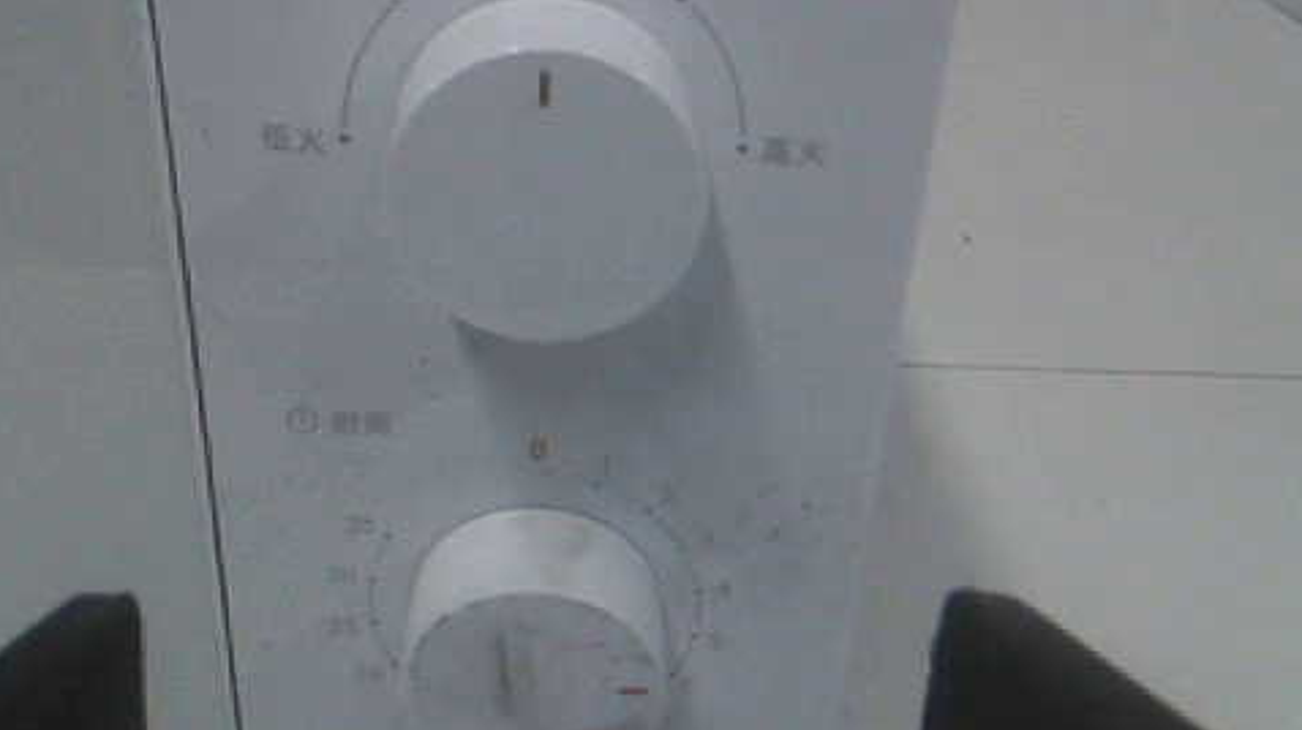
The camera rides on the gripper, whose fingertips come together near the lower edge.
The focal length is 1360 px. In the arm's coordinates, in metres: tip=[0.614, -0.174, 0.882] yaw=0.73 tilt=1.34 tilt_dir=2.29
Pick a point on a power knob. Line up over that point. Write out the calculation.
Power knob: at (546, 167)
Going straight down, the gripper lands: below the picture
Offset right in the picture ≈ 0.001 m
Offset up in the picture ≈ 0.052 m
Picture right, in the arm's axes = (cos(yaw), sin(yaw)) = (cos(0.73), sin(0.73)) = (0.745, 0.667)
Picture up, in the arm's axes = (-sin(yaw), cos(yaw)) = (-0.667, 0.745)
Move = offset right * picture right + offset up * picture up = 0.001 * (0.745, 0.667) + 0.052 * (-0.667, 0.745) = (-0.034, 0.039) m
Goal = tip + move = (0.614, -0.174) + (-0.034, 0.039) = (0.580, -0.135) m
Length of the move = sqrt((-0.034)^2 + 0.039^2) = 0.052 m
Lined up already (within 0.02 m)? 0.052 >= 0.02, so no
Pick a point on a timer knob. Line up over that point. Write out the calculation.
Timer knob: at (532, 641)
Going straight down, the gripper lands: below the picture
Offset right in the picture ≈ 0.002 m
Offset up in the picture ≈ 0.047 m
Picture right, in the arm's axes = (cos(yaw), sin(yaw)) = (cos(0.73), sin(0.73)) = (0.745, 0.667)
Picture up, in the arm's axes = (-sin(yaw), cos(yaw)) = (-0.667, 0.745)
Move = offset right * picture right + offset up * picture up = 0.002 * (0.745, 0.667) + 0.047 * (-0.667, 0.745) = (-0.030, 0.036) m
Goal = tip + move = (0.614, -0.174) + (-0.030, 0.036) = (0.584, -0.138) m
Length of the move = sqrt((-0.030)^2 + 0.036^2) = 0.047 m
Lined up already (within 0.02 m)? 0.047 >= 0.02, so no
